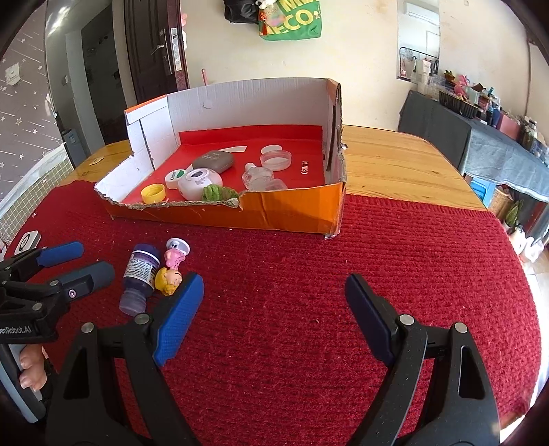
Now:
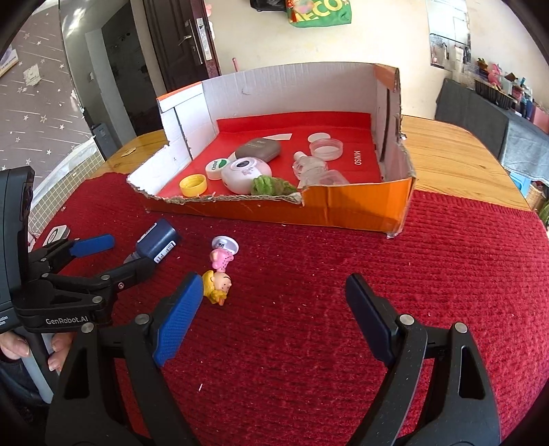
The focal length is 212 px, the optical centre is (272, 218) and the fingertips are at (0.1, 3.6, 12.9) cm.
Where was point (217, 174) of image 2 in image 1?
[174, 183]
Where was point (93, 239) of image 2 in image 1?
[64, 246]
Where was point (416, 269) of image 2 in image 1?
[353, 266]
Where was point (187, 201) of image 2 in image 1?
[145, 207]
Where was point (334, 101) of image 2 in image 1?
[287, 115]
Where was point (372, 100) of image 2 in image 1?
[323, 113]
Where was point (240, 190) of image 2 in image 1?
[192, 198]
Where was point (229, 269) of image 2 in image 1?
[181, 268]
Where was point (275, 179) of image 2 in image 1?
[223, 188]
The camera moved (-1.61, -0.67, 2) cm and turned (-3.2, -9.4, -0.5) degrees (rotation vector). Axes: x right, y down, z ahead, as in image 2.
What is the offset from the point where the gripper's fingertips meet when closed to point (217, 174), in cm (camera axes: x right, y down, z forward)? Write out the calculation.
In image 1: (174, 183)
Lens distortion: small
Without the rotation = (174, 183) rotated by (3.2, 9.4, 0.5) degrees = (213, 172)
Disparity in x = 213 − 217 = -4 px, too small to triangulate
Estimated depth ≈ 23.3 cm
Right of the camera ≈ -6.4 cm
Down from the camera ≈ -5.1 cm
Offset = (right, down, depth) − fingertips = (-6.4, -5.1, 23.3) − (0.1, 3.6, 12.9) = (-6.5, -8.7, 10.4) cm
Would closing now pinch that exact spot? no
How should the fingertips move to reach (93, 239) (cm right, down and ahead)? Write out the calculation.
In image 1: (64, 246)
Lens distortion: too large to triangulate
Estimated depth ≈ 16.7 cm
Right of the camera ≈ -19.3 cm
Down from the camera ≈ 2.3 cm
Offset = (right, down, depth) − fingertips = (-19.3, 2.3, 16.7) − (0.1, 3.6, 12.9) = (-19.4, -1.3, 3.8) cm
Would closing now pinch that exact spot? no
